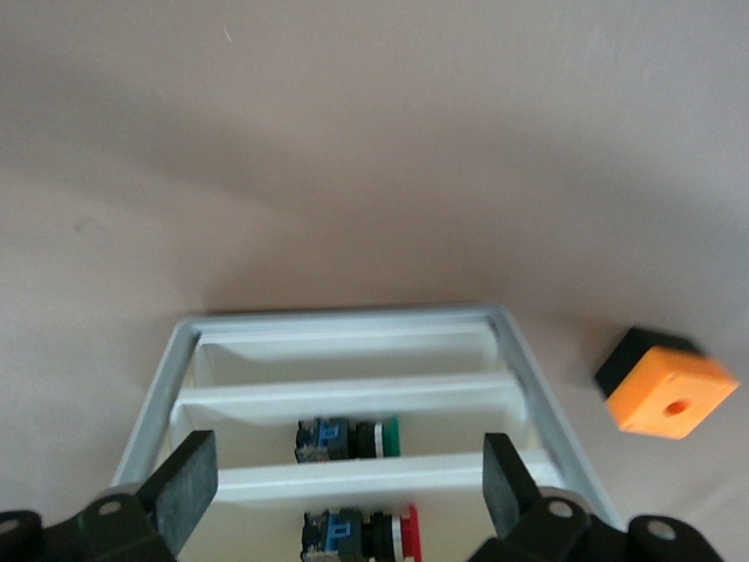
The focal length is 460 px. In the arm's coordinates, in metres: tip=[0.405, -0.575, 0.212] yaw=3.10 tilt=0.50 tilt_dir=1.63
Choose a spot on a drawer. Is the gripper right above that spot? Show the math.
Drawer: pixel (352, 320)
Where the gripper would land: (347, 207)
Gap right in the picture ≈ 0.000 m
Gap up in the picture ≈ -0.098 m
Picture right, in the arm's axes = (cos(yaw), sin(yaw)) = (cos(3.10), sin(3.10)) = (-0.999, 0.042)
Picture up, in the arm's axes = (-sin(yaw), cos(yaw)) = (-0.042, -0.999)
Move = gap right × picture right + gap up × picture up = 0.000 × (-0.999, 0.042) + (-0.098) × (-0.042, -0.999) = (0.004, 0.098) m
New position = tip + move = (0.405, -0.575) + (0.004, 0.098) = (0.409, -0.477) m
Length of the move = √(0.004² + 0.098²) = 0.098 m
Lined up (within 0.02 m)? 0.098 ≥ 0.02, so no
